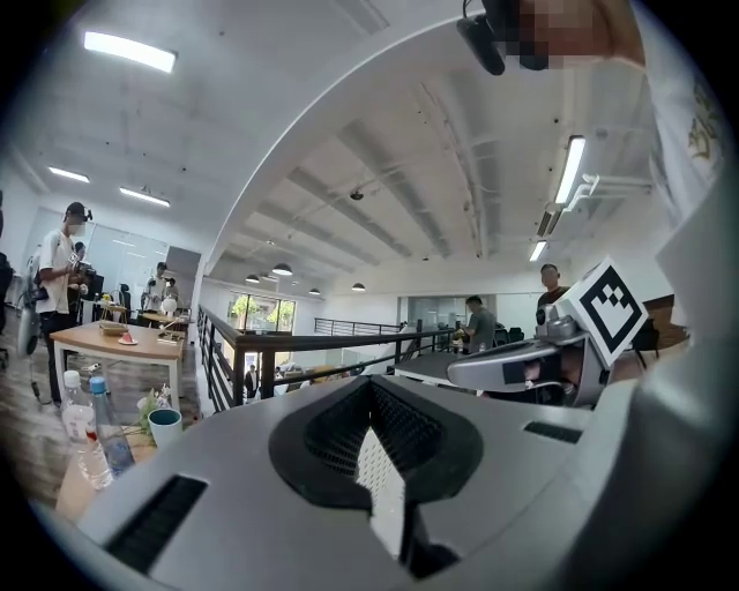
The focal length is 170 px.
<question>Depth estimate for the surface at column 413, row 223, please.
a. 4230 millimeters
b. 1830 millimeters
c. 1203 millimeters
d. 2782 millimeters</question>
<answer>a</answer>
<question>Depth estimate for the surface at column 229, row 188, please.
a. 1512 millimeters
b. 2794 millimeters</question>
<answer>b</answer>
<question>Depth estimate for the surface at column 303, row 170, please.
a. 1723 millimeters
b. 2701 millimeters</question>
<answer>b</answer>
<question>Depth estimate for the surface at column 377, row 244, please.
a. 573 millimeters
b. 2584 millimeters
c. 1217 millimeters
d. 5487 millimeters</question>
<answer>d</answer>
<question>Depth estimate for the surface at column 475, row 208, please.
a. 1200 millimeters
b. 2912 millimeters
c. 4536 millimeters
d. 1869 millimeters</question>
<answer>b</answer>
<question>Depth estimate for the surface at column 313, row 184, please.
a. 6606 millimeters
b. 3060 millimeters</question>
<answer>b</answer>
